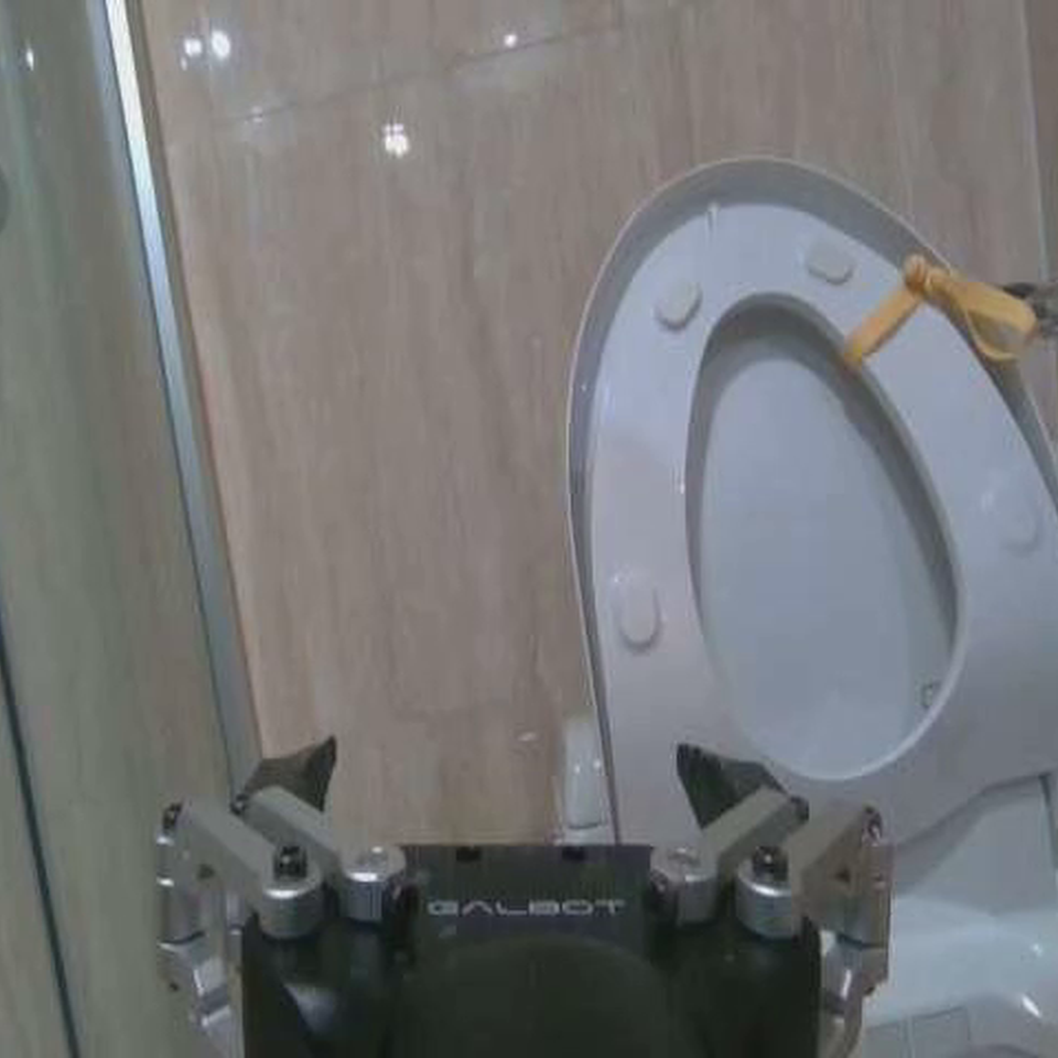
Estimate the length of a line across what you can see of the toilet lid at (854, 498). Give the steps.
Physical size ~ 35.6 cm
Edge pixels: (574, 539), (1052, 470)
Size in pixels = sqrt((1052 - 574)**2 + (539 - 470)**2) = 483 px
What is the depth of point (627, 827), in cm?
55.1
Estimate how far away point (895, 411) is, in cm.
55.2
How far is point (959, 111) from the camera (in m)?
0.829
